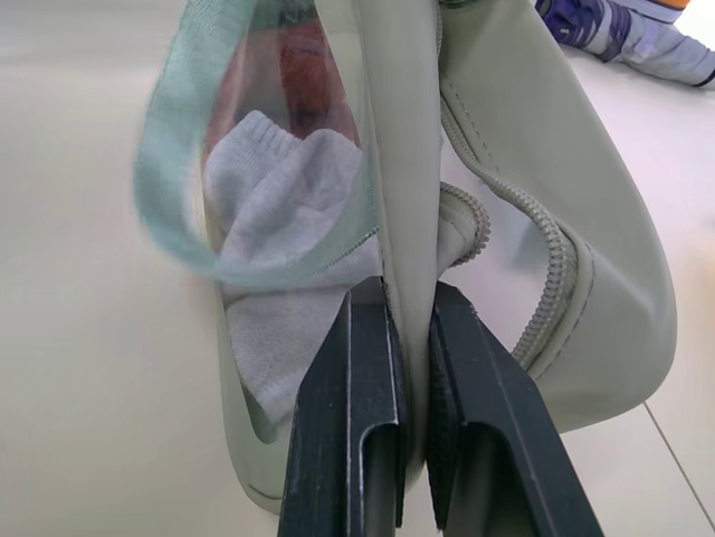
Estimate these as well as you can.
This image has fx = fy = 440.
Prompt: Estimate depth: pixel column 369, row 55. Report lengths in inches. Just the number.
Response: 3

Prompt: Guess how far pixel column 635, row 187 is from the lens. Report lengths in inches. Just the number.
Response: 5

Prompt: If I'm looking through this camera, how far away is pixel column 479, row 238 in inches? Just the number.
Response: 4

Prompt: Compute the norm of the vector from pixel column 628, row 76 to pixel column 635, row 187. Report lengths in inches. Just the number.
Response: 19

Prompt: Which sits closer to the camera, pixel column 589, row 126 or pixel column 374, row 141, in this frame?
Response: pixel column 374, row 141

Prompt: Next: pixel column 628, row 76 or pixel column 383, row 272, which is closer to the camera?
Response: pixel column 383, row 272

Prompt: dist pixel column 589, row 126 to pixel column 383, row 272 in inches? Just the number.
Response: 3

